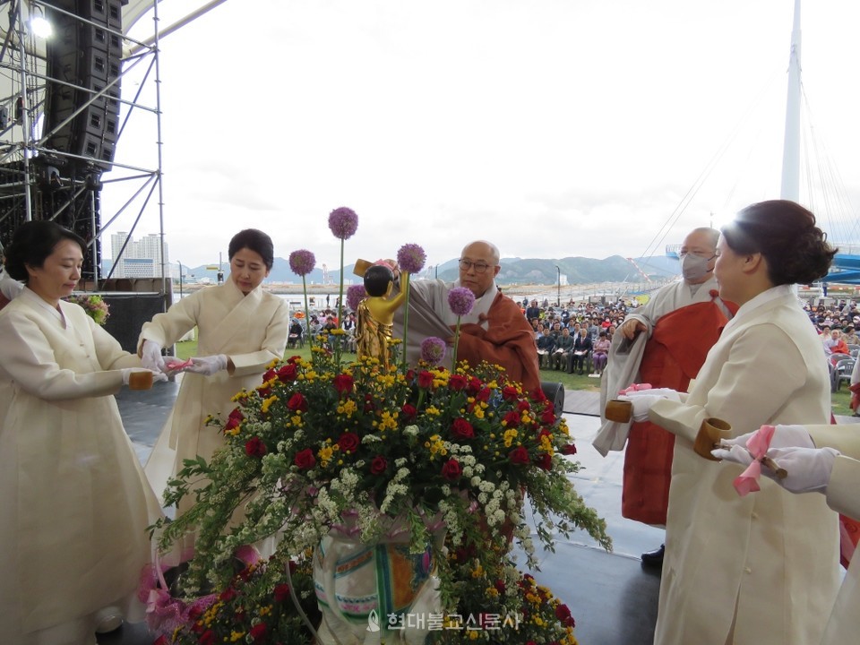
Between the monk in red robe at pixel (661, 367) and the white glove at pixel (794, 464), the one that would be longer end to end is the monk in red robe.
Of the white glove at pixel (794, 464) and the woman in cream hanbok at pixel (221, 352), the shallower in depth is the white glove.
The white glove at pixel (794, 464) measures 0.09 m across.
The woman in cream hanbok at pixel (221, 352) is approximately 0.53 m in width.
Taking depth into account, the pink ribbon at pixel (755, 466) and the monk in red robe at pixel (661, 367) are 1.58 m apart.
